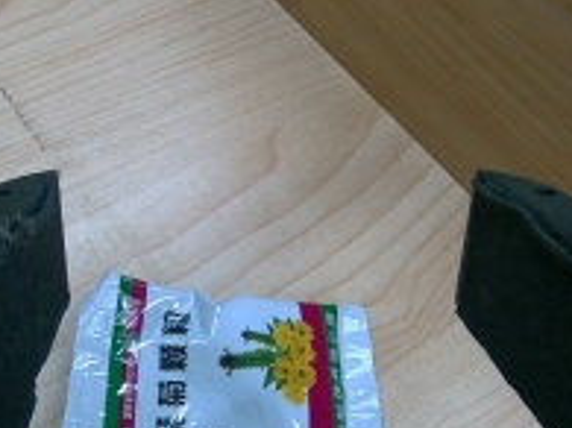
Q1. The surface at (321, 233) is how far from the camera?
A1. About 20.1 centimeters.

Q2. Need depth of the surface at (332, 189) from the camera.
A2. About 21.2 centimeters.

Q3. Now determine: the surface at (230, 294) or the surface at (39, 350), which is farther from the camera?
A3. The surface at (230, 294).

